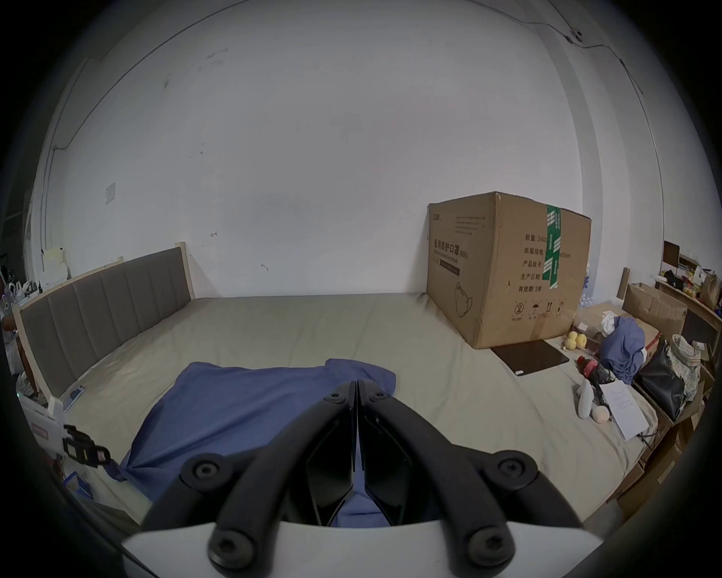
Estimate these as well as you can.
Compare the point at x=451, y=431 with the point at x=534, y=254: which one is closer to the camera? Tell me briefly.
The point at x=451, y=431, by the look of it.
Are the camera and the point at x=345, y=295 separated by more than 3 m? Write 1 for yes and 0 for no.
0
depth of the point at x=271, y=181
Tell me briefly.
1.000 m from the camera.
